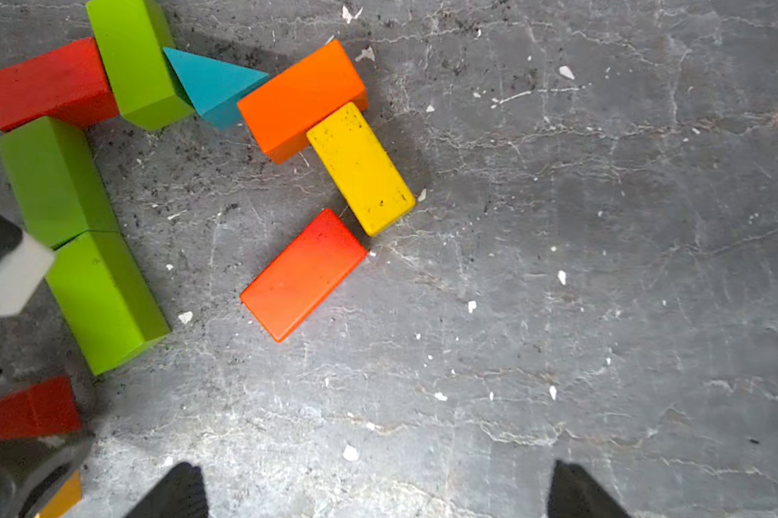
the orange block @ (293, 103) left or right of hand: Left.
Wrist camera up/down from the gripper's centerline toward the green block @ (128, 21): Up.
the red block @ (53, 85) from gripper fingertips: 25 cm.
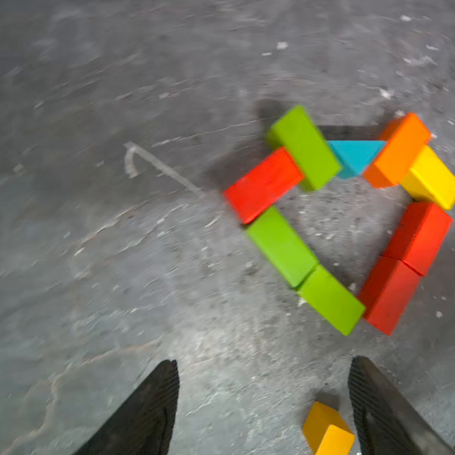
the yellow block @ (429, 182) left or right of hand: Right.
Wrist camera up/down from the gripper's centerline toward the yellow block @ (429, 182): Up.
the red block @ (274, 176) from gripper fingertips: 14 cm.
